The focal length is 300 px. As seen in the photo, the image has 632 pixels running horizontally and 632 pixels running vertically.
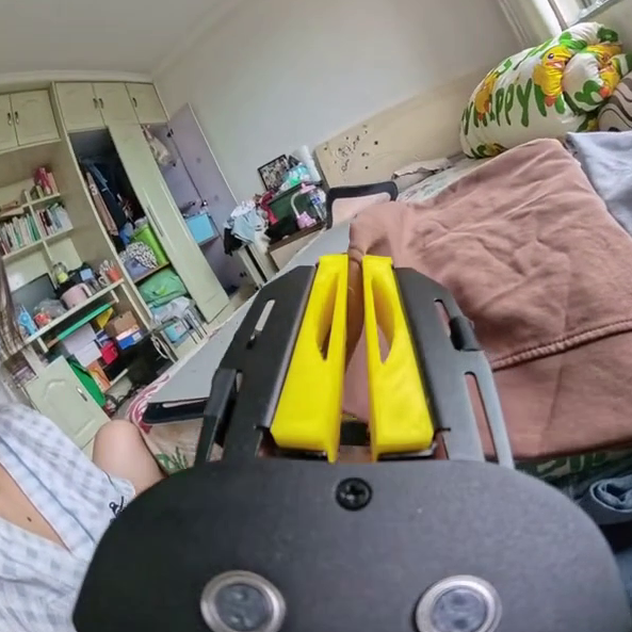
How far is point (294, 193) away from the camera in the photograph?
7.166ft

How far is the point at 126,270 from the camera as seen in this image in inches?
87.02

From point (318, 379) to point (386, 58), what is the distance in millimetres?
2560

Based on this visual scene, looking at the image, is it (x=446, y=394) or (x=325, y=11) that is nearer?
(x=446, y=394)

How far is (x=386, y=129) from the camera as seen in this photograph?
194.7 cm

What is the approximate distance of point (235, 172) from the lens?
272.2 centimetres

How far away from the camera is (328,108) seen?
2061 mm

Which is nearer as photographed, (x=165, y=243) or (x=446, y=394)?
(x=446, y=394)

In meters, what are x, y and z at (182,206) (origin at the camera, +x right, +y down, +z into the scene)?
(-1.430, -1.085, 2.881)

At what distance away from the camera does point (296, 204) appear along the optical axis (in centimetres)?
223.4

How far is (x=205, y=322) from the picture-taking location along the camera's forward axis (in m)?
2.772

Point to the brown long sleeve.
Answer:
(549, 309)

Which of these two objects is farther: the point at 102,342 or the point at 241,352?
the point at 102,342

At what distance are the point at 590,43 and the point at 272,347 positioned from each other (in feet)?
4.732

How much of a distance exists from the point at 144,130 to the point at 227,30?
50.65 inches

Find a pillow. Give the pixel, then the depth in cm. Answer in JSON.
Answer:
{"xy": [538, 85], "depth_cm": 64.4}

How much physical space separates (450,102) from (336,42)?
1066mm

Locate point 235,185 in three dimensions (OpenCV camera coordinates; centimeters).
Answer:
(-84.9, -126.6, 280.0)

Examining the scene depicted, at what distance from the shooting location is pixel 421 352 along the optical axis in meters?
0.077
